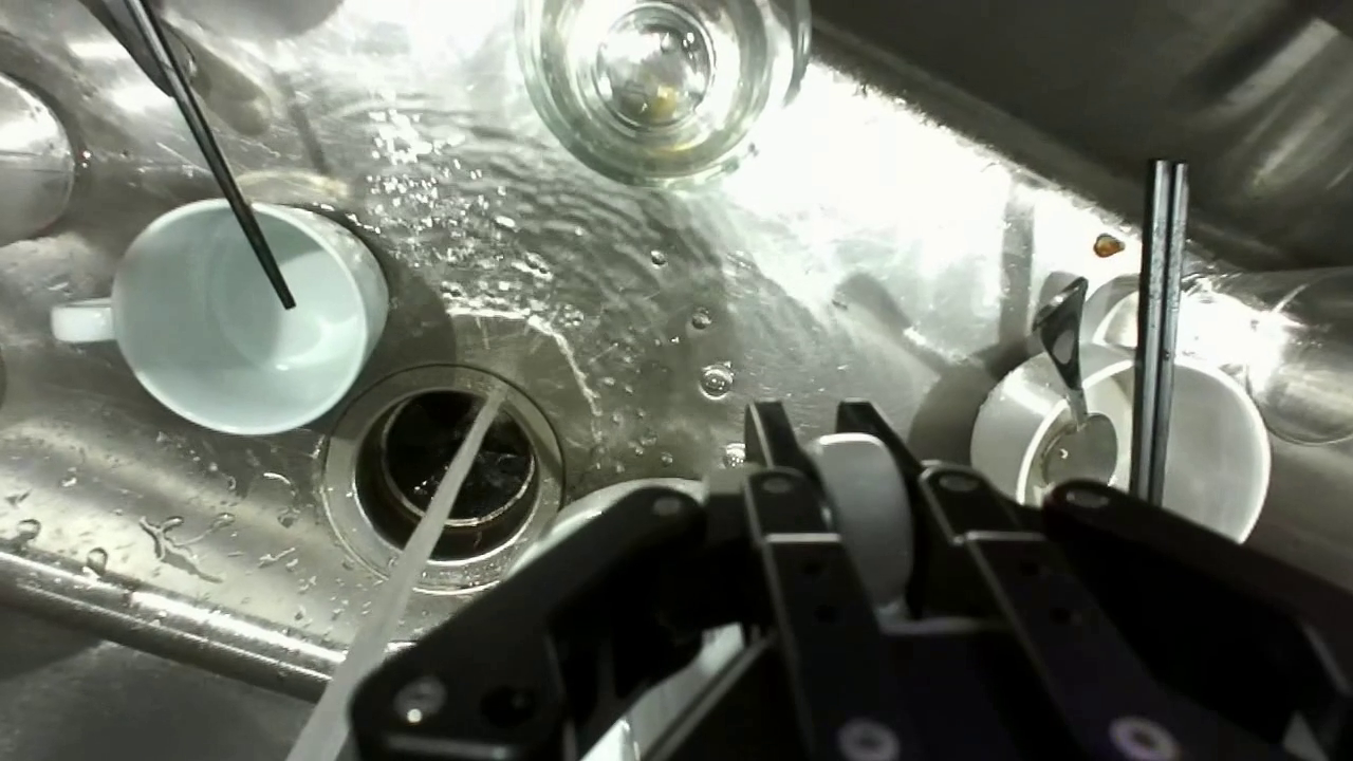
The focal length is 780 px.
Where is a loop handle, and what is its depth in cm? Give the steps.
Position in the image: (866, 519)
Opposite edges: (844, 432), (904, 594)
Span in pixels = √((904 − 844)² + (594 − 432)²) = 173 px
Actual span ≈ 3.2 cm
Depth = focal length × actual span / span in pixels = 780 × 3.2 / 173 = 14.4 cm
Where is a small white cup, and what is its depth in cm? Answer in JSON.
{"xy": [1215, 444], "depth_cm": 33.3}
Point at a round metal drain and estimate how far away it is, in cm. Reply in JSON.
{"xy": [423, 444], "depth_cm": 38.5}
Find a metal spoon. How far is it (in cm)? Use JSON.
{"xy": [1080, 446], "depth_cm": 36.1}
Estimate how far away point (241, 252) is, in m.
0.314
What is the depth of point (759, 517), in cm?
11.9
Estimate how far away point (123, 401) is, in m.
0.351
